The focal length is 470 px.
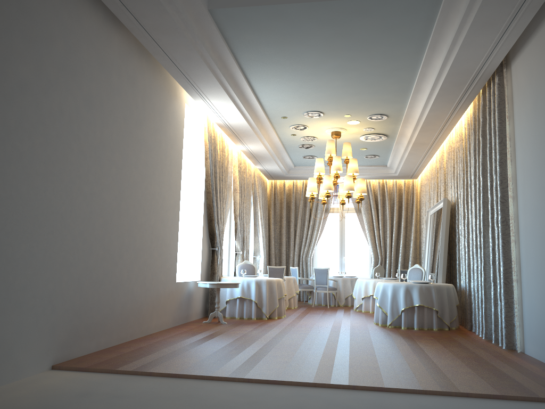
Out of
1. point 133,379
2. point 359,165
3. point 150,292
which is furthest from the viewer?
point 359,165

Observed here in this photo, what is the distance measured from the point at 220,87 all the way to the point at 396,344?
4.95m

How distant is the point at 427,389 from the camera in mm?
4315

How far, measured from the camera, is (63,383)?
433 cm

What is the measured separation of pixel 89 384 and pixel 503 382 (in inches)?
156

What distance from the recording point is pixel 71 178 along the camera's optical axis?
206 inches

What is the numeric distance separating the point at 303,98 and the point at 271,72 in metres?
1.37

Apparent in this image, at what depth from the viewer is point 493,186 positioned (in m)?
7.52

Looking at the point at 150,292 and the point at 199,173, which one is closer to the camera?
the point at 150,292

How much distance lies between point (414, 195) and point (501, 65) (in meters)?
8.48

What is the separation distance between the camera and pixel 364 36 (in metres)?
6.64

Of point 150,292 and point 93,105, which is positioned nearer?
point 93,105

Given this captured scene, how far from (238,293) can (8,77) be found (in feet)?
21.2

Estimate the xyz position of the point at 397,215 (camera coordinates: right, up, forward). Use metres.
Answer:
(4.09, -0.37, 15.41)

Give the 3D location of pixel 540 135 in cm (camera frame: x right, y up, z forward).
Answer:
(334, 86, 588)

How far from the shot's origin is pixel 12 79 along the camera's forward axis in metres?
4.32

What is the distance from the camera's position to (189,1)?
5767 millimetres

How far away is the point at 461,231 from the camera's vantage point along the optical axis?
9736 mm

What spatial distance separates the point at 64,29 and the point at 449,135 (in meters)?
8.45

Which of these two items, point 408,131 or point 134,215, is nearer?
point 134,215

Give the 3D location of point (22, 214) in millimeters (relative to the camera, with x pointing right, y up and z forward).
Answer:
(-2357, -98, 4453)

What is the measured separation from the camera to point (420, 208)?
50.6 ft

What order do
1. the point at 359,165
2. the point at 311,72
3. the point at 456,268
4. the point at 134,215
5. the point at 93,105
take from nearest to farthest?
the point at 93,105
the point at 134,215
the point at 311,72
the point at 456,268
the point at 359,165
